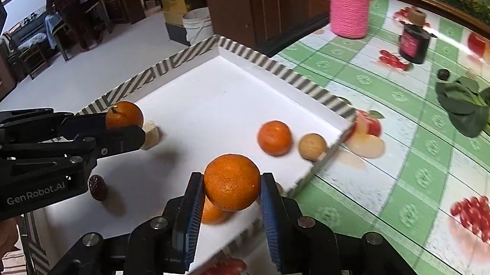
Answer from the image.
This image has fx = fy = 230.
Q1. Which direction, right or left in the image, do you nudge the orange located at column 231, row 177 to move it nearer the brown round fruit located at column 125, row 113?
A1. Left

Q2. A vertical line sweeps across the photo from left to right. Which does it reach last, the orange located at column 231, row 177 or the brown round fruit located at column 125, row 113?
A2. The orange

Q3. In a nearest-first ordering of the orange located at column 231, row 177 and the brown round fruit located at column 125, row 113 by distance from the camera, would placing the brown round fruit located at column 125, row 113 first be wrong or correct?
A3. Wrong

